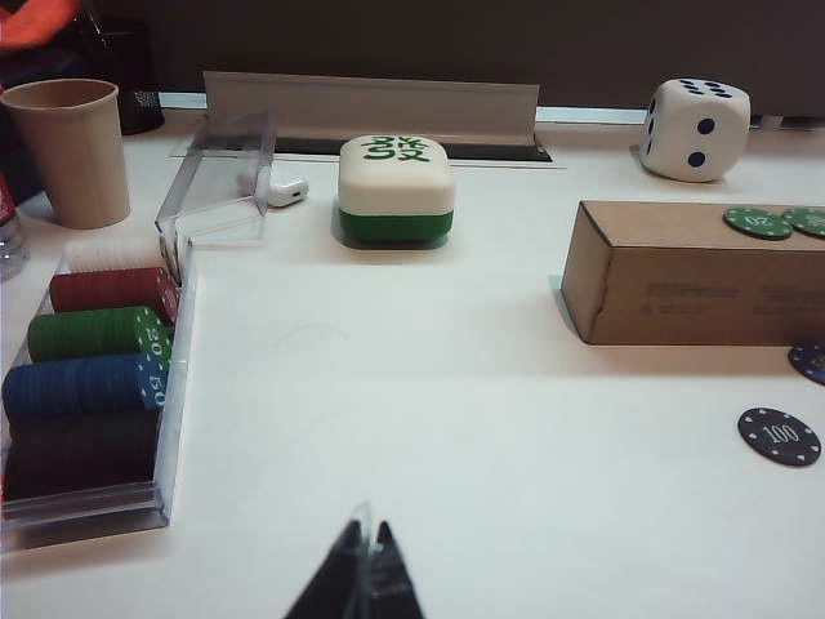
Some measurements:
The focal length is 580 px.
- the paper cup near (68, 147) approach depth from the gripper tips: 34.5 cm
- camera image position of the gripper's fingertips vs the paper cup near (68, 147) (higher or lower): Lower
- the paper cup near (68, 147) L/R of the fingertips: Left
